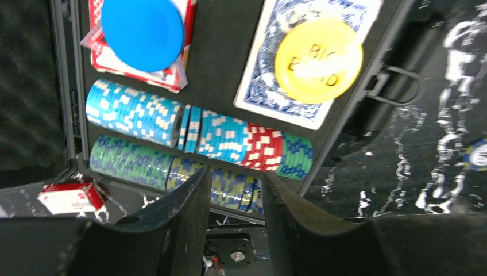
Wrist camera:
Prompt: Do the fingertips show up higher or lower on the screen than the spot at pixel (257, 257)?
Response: higher

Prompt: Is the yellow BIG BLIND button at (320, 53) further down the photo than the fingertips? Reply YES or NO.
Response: NO

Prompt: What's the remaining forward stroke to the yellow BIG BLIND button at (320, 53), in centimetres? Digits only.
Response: 4.9

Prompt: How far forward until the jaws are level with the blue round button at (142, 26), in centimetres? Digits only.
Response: 6.0

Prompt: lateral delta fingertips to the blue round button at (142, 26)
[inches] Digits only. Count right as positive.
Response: -2.1

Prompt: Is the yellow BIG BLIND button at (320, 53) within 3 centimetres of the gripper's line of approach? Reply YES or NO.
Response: NO

